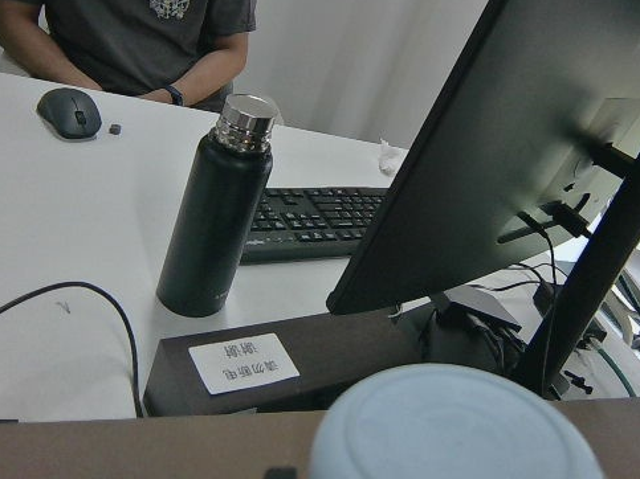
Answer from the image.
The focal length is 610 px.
Could you check if the black bottle is to the left or right of the monitor in this image?
Answer: left
As seen in the frame, should the monitor be carried up or down to reach the black bottle?
Answer: down
Does the black bottle measure under 3.8cm across? Answer yes or no.
Answer: no
